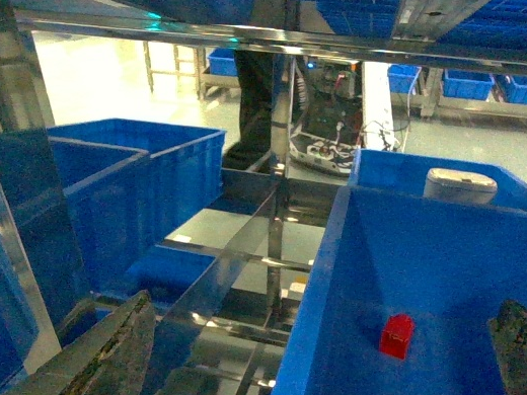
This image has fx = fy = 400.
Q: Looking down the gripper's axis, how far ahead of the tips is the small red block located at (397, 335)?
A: About 270 millimeters.
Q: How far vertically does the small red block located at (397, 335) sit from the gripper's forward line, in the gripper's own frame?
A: Down 297 millimeters.
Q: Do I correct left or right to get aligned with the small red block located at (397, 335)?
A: Right.
